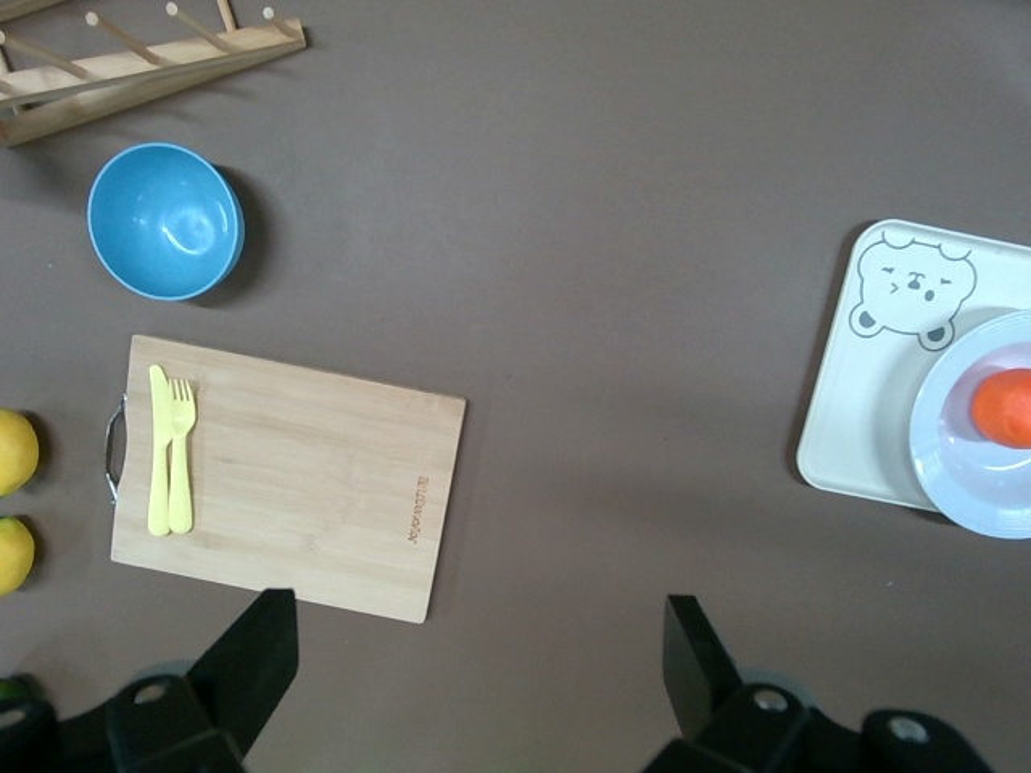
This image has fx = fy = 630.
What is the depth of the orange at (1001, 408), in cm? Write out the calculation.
Actual size ≈ 6.5 cm
Edges: (1001, 372), (1001, 443)
Apparent size = 443 − 372 = 71 px
Distance from the camera = focal length × actual size ÷ apparent size = 630 × 6.5 ÷ 71 = 57.7 cm
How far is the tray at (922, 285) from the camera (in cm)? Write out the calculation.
Actual size ≈ 26.5 cm
Edges: (880, 500), (953, 232)
Apparent size = √((953 − 880)² + (500 − 232)²) = 278 px
Distance from the camera = focal length × actual size ÷ apparent size = 630 × 26.5 ÷ 278 = 60.1 cm
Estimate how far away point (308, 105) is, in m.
0.58
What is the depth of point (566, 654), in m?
0.65
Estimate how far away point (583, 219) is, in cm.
58.9
